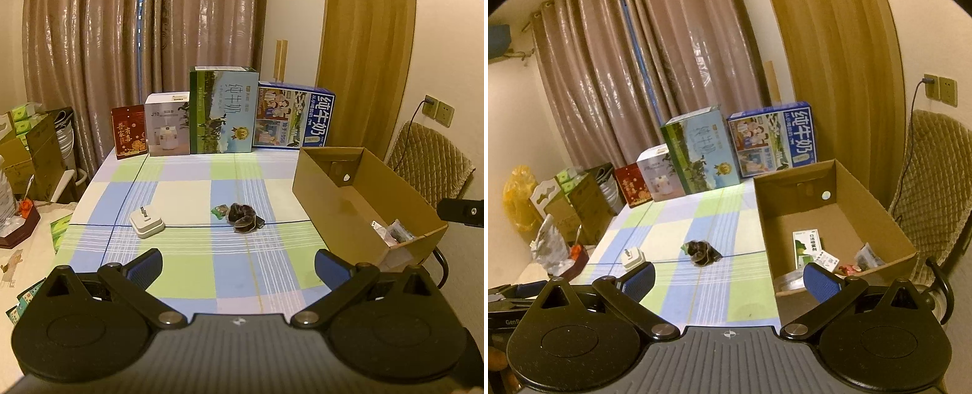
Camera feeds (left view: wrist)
Ranking the point at (57, 245) and the open brown cardboard box near (314, 189) by distance from the camera, which comes out farther? -> The point at (57, 245).
Would you say the point at (88, 62) lies more than 60 cm from where the camera is? Answer yes or no. -> Yes.
Depth reading at the white plug adapter near (147, 226)? No need to be exact. -> 45 cm.
Distance of the point at (390, 93) from the lens? No need to be exact. -> 85 cm.
What distance is the point at (265, 56) from the camera at? No need to be exact. -> 130 cm.
the depth at the point at (412, 78)? No need to be exact. -> 78 cm.
